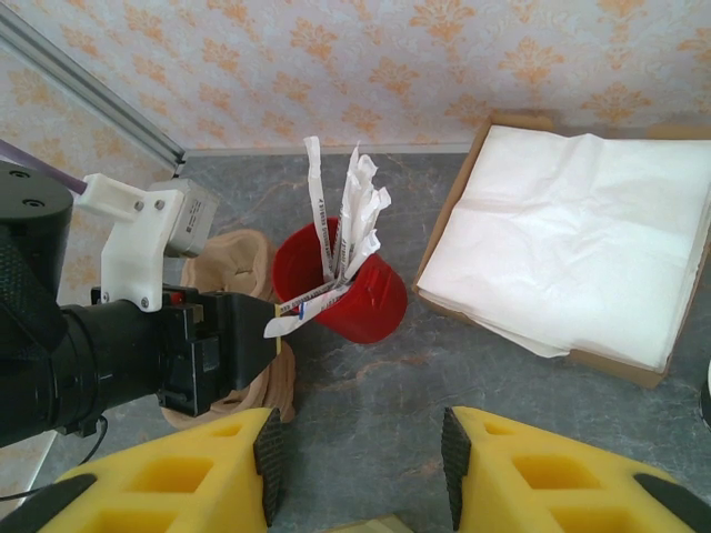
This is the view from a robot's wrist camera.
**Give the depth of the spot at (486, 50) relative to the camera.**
0.408m.

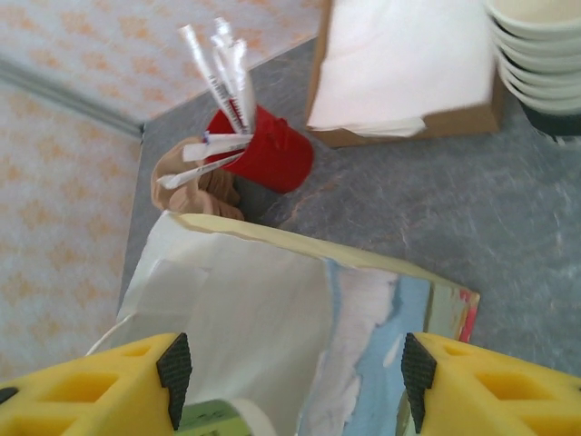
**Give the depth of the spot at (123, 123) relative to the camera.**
0.849m.

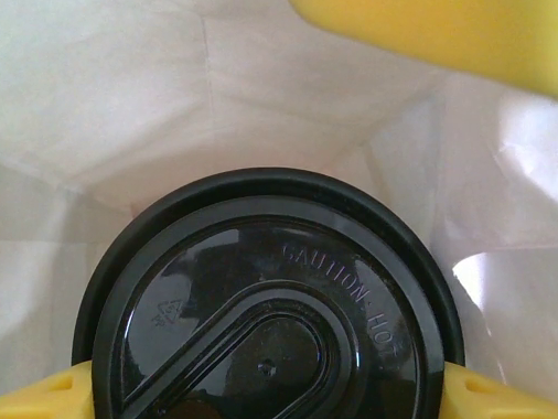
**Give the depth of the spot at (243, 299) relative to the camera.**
0.085m.

